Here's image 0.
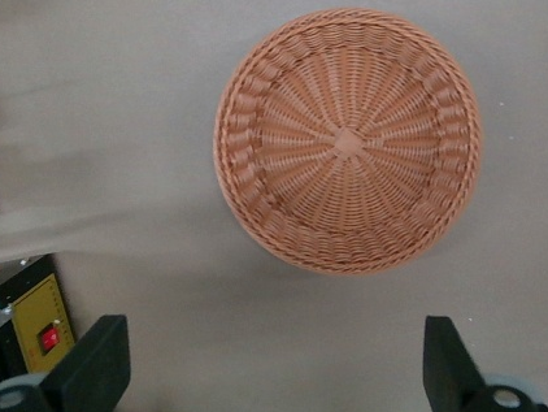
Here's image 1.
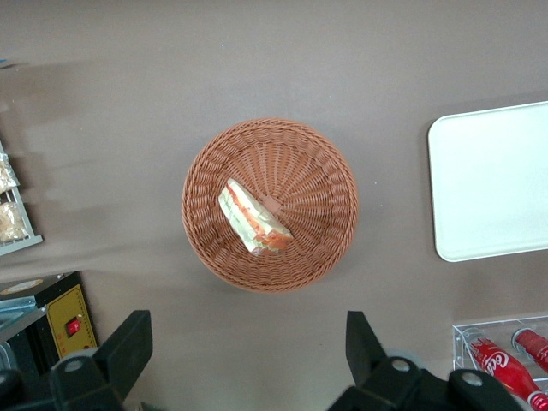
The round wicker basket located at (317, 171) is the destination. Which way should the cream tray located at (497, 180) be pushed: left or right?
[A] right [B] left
[B]

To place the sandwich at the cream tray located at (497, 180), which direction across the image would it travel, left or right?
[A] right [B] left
[A]

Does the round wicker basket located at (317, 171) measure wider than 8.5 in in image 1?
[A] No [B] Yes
[B]

